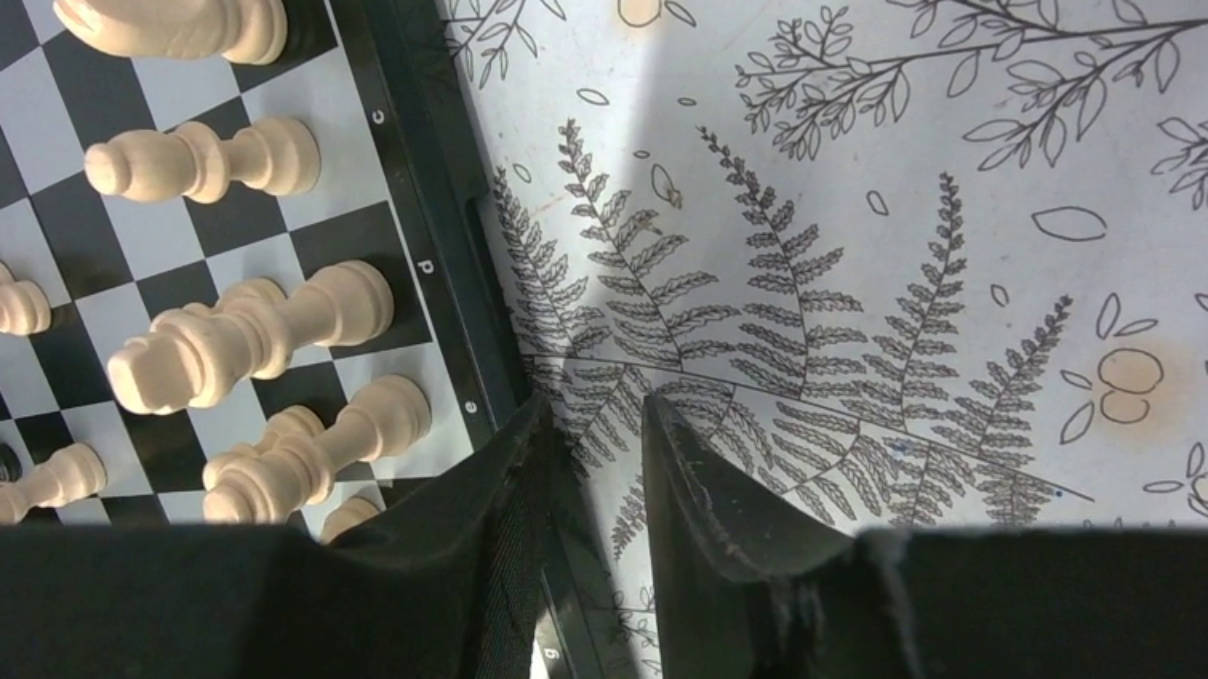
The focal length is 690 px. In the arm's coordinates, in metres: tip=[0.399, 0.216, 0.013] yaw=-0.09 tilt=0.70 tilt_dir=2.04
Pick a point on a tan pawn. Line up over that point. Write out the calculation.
Tan pawn: at (64, 479)
Where the gripper would land: (612, 395)
Error right in the picture: about -0.177 m
Error up in the picture: about -0.048 m
Picture right, in the arm's axes = (cos(yaw), sin(yaw)) = (cos(-0.09), sin(-0.09)) = (0.996, -0.090)
Picture up, in the arm's axes = (-sin(yaw), cos(yaw)) = (0.090, 0.996)
Move = error right * picture right + error up * picture up = -0.177 * (0.996, -0.090) + (-0.048) * (0.090, 0.996) = (-0.181, -0.032) m
New position = tip + move = (0.399, 0.216) + (-0.181, -0.032) = (0.218, 0.184) m
Distance to move = sqrt((-0.181)^2 + (-0.032)^2) = 0.184 m
Lined up before moving (within 0.02 m)? 0.184 >= 0.02, so no
